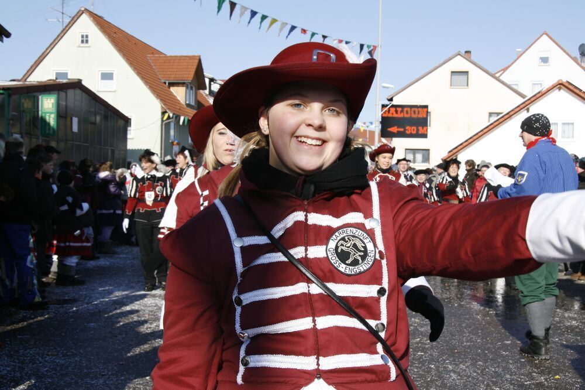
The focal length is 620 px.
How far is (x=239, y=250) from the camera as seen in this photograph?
2.00 meters

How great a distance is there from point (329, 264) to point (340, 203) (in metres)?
0.23

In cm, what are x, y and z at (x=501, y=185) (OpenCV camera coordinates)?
(270, -12, 796)

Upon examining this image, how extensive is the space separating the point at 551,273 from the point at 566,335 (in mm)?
1207

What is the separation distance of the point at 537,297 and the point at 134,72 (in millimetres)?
30357

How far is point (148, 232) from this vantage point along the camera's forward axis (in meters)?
9.86

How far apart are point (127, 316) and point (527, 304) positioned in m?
4.63

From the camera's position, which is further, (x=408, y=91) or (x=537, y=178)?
(x=408, y=91)

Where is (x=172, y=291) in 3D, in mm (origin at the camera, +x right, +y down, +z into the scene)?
(-403, 326, 2074)

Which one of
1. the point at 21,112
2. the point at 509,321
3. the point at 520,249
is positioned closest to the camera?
the point at 520,249

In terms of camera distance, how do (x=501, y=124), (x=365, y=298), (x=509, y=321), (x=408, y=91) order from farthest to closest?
1. (x=408, y=91)
2. (x=501, y=124)
3. (x=509, y=321)
4. (x=365, y=298)

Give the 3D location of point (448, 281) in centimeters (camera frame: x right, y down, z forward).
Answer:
(262, 146, 1033)

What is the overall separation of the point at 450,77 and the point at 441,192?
32131 millimetres

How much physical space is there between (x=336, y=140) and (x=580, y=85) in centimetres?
5725

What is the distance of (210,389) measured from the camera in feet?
6.57

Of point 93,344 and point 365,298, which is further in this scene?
point 93,344

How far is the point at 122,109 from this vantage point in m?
33.9

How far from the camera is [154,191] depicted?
390 inches

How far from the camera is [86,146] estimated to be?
22.0 metres

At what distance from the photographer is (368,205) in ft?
6.62

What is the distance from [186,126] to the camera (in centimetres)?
3834

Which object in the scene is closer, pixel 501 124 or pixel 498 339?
pixel 498 339

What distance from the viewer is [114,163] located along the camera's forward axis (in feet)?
84.7
